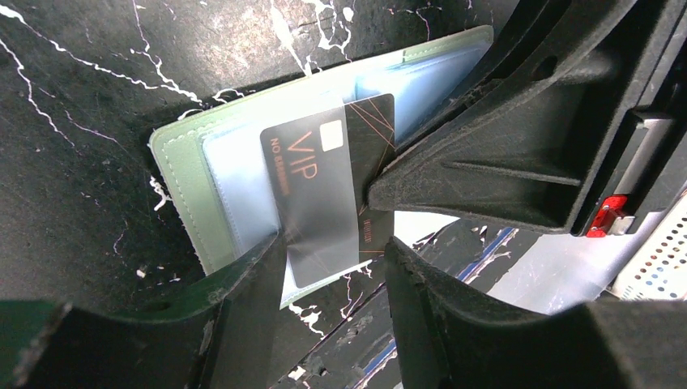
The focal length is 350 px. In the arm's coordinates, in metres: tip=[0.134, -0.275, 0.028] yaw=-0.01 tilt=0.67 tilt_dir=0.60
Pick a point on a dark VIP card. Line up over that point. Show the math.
Dark VIP card: at (327, 150)
Going straight down, the gripper lands at: (321, 230)
Gap right in the picture: about 0.004 m
Gap up in the picture: about 0.037 m
Picture right, in the arm's axes = (cos(yaw), sin(yaw)) = (cos(-0.01), sin(-0.01)) = (1.000, -0.010)
Picture up, in the arm's axes = (-sin(yaw), cos(yaw)) = (0.010, 1.000)
Move = gap right * picture right + gap up * picture up = 0.004 * (1.000, -0.010) + 0.037 * (0.010, 1.000) = (0.004, 0.037) m
Goal = tip + move = (0.134, -0.275) + (0.004, 0.037) = (0.138, -0.238) m
Distance to move = sqrt(0.004^2 + 0.037^2) = 0.037 m
Lined up already (within 0.02 m)? 0.037 >= 0.02, so no
